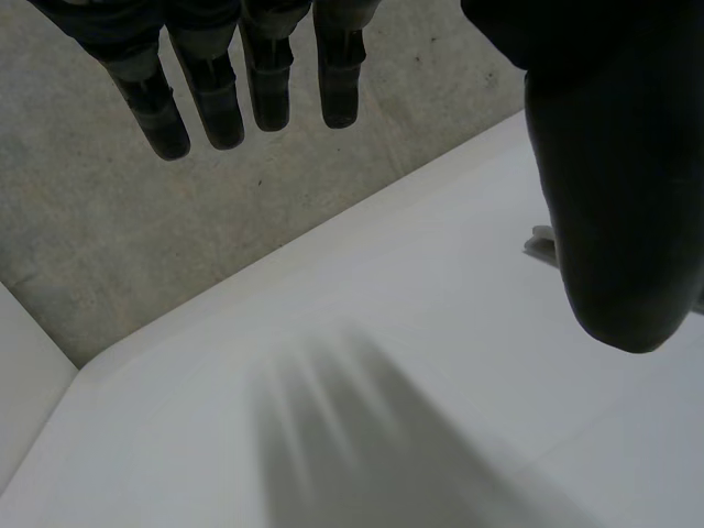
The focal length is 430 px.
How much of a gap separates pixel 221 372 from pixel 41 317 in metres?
0.37

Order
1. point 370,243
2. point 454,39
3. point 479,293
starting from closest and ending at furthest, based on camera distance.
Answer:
1. point 479,293
2. point 370,243
3. point 454,39

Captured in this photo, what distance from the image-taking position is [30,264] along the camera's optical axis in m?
0.57

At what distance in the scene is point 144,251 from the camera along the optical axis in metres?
0.61

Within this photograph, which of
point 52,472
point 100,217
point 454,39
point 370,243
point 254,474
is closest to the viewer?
point 254,474

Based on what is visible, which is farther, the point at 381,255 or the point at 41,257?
the point at 41,257

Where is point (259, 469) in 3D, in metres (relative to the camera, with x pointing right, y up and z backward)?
(-0.056, -0.121, -0.258)

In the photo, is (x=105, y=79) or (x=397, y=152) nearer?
(x=105, y=79)

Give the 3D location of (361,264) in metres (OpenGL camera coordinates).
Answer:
(0.009, 0.003, -0.466)

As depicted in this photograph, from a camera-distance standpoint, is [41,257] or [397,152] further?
[397,152]

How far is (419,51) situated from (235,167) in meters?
0.34

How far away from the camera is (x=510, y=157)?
0.55m

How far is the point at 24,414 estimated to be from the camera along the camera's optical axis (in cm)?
45.9

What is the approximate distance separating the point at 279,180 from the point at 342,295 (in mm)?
294

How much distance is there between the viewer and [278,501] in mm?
228

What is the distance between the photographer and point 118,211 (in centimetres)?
59.1

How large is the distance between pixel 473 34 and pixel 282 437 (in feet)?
2.24

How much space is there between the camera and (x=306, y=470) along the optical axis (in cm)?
23.9

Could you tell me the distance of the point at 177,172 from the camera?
0.60 meters

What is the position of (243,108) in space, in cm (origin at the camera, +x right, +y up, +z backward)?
(-15.5, 22.6, -60.9)

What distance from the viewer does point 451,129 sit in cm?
71.6

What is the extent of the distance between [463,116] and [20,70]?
0.62 m

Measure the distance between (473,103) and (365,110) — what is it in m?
0.19
